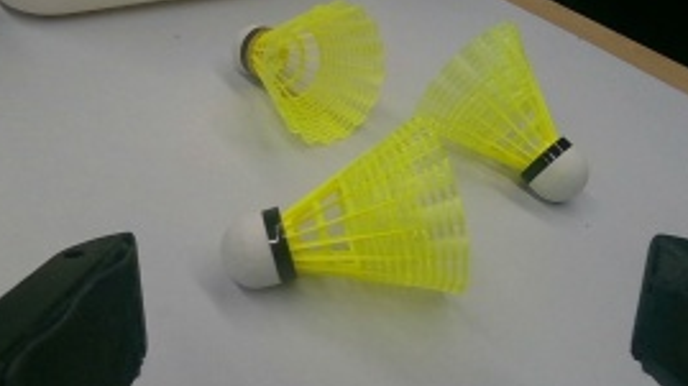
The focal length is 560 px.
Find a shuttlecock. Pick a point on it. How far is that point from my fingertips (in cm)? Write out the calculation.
Where the fingertips would meet: at (382, 262), depth ≈ 11.2 cm
Shuttlecock: at (310, 57), depth ≈ 27.4 cm
Ahead = object depth - fingertip depth = 27.4 - 11.2 = 16.2 cm
Right of the fingertips ≈ -2.2 cm
Down from the fingertips ≈ -8.9 cm
Total distance = sqrt(ahead^2 + right^2 + down^2) = sqrt(16.2^2 + (-2.2)^2 + (-8.9)^2) = 18.6 cm
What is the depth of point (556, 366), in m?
0.196
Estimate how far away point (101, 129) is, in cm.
25.4
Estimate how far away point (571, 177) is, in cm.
24.8
